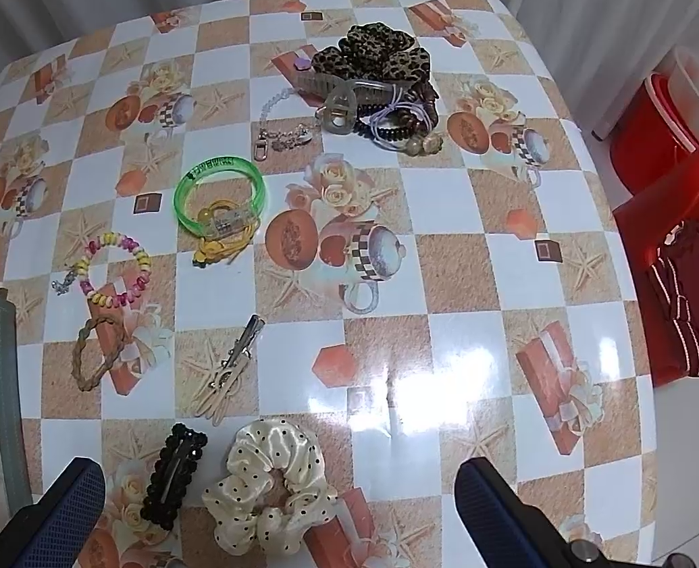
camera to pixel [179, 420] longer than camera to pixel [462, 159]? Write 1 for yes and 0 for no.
0
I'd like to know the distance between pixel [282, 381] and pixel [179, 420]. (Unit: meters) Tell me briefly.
0.083 m
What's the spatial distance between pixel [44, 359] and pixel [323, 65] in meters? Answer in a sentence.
I'd say 0.371 m.
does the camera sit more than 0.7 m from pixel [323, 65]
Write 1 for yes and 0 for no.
0
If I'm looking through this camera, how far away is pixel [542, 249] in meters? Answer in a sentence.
I'd estimate 0.340 m.
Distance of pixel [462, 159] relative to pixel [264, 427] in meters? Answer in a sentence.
It's about 0.290 m.
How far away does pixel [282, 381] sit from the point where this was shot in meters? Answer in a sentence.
I'd say 0.290 m.
